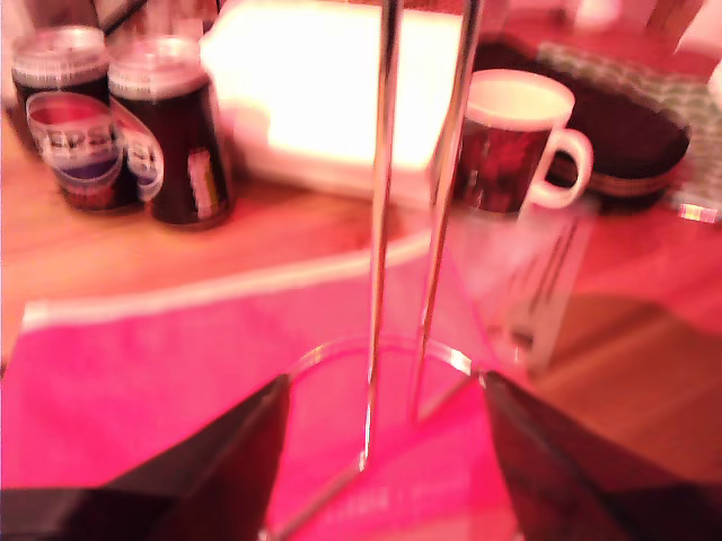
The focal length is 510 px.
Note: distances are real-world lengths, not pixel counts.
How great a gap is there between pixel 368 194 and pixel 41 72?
0.226 meters

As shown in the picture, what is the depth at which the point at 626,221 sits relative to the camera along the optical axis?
1.280 ft

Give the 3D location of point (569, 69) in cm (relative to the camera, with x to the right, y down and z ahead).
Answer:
(19.0, -19.7, 48.7)

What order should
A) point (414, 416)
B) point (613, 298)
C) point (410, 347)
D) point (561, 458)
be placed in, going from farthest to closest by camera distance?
1. point (613, 298)
2. point (410, 347)
3. point (414, 416)
4. point (561, 458)

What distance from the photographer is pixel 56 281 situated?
32.9cm

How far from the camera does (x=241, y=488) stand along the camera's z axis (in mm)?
99

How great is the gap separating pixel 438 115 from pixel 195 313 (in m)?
0.212

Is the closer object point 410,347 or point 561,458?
point 561,458

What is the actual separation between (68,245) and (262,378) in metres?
0.189

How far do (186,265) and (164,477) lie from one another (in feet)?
0.908

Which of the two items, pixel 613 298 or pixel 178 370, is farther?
pixel 613 298

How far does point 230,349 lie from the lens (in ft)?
0.946

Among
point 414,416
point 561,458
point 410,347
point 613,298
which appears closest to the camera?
point 561,458

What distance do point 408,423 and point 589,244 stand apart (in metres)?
0.203

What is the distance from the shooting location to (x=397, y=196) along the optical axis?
15.50 inches

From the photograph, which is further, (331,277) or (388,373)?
(331,277)

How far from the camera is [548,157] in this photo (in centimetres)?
35.7

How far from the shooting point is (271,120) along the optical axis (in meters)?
0.376

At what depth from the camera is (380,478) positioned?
0.234 metres

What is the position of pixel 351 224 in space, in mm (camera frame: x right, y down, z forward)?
(-13, -39, 381)

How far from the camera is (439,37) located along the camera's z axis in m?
0.405

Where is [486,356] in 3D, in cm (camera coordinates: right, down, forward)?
(6.7, 4.5, 28.7)

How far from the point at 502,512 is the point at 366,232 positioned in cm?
21.1
